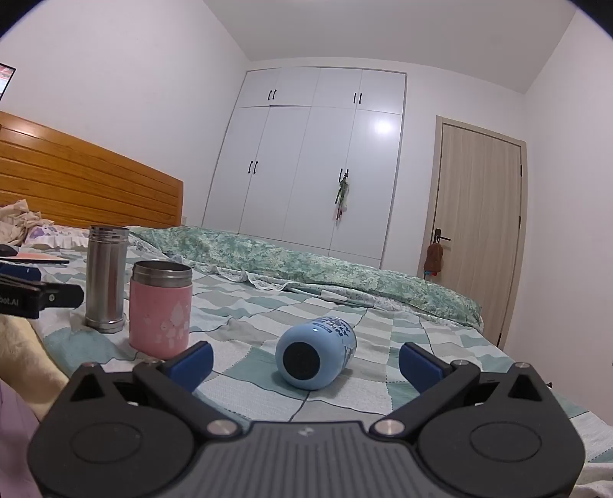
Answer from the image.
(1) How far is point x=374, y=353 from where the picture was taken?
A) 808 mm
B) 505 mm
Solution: B) 505 mm
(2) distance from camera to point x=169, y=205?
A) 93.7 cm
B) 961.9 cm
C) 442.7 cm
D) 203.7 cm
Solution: D) 203.7 cm
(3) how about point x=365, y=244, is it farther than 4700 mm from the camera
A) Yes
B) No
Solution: B) No
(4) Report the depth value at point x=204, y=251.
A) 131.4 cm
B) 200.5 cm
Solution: A) 131.4 cm
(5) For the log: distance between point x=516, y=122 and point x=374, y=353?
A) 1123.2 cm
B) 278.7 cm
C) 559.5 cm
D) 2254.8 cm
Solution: B) 278.7 cm
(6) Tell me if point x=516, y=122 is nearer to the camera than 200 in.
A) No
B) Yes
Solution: B) Yes
